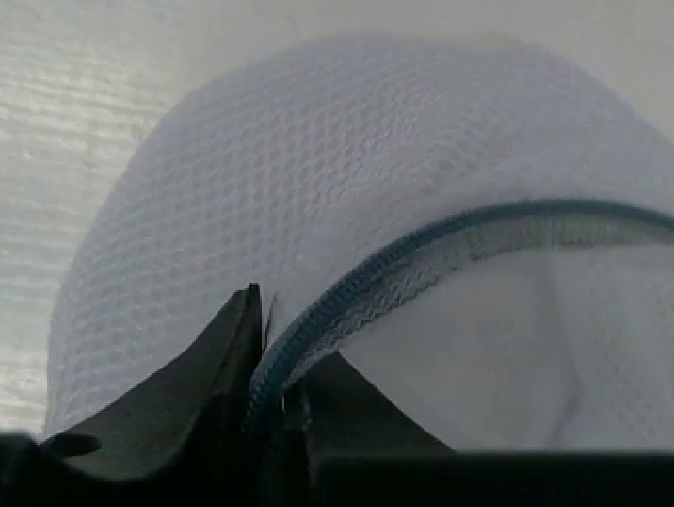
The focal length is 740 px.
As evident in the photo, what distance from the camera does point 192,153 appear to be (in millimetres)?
215

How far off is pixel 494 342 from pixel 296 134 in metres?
0.088

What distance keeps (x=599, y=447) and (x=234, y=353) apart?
17.1 cm

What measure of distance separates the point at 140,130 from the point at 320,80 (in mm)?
57

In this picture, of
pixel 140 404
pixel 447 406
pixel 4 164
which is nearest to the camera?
pixel 140 404

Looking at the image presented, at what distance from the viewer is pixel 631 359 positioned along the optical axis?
24.3 cm

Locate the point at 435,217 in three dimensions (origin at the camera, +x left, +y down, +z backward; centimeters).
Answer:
(-2.8, -1.1, -21.6)

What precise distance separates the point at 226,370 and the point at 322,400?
0.018m

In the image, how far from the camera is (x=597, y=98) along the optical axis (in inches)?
9.62

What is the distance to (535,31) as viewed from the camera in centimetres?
24.2

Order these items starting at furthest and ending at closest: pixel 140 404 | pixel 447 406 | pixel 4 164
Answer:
pixel 447 406, pixel 4 164, pixel 140 404

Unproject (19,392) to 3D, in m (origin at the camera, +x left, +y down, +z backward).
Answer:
(0.093, 0.041, -0.214)

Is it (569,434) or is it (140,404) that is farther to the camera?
(569,434)

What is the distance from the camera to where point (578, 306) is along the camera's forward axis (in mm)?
237

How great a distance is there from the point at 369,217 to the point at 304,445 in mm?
141

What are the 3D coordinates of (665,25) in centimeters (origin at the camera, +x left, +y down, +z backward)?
(-11.2, -7.8, -25.2)

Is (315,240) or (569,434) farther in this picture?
(569,434)

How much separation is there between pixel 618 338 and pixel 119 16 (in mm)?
185

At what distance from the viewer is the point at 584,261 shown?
23.6 cm

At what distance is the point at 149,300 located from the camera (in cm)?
20.5

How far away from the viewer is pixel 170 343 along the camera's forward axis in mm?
201

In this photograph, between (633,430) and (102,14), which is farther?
(633,430)

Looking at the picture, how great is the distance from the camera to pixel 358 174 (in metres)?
0.216
